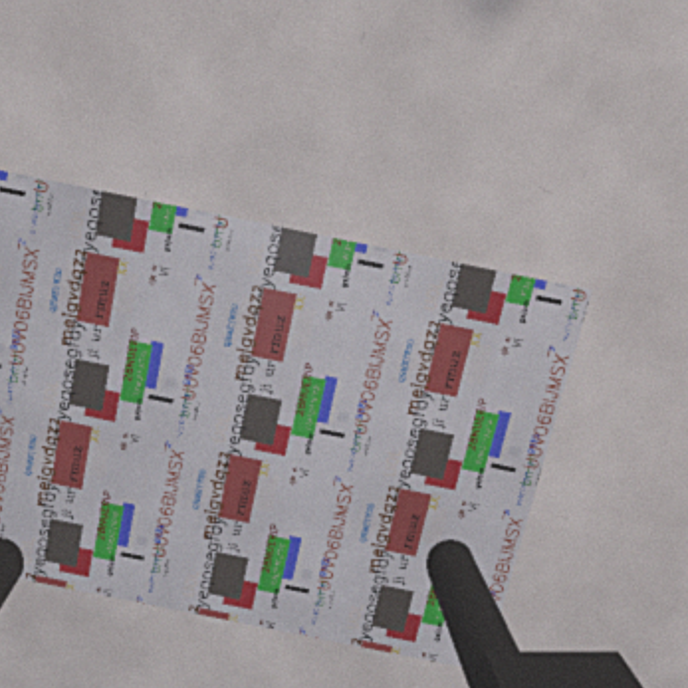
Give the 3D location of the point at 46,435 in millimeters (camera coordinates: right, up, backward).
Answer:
(-151, -46, -363)

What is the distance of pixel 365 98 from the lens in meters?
0.331

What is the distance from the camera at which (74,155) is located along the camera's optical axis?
0.328 meters

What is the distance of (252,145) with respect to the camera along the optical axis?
33.3cm

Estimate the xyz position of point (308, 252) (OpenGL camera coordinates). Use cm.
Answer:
(-1.8, 4.4, -34.8)

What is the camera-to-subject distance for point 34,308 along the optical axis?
1.134 ft

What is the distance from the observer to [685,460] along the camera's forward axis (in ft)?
1.275

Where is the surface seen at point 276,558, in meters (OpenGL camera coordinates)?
(-0.036, -0.110, -0.388)

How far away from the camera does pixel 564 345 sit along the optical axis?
1.210 ft

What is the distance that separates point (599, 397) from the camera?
0.377 meters

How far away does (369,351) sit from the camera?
0.363 meters

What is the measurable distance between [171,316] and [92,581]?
0.151 m

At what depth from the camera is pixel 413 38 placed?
0.326 metres
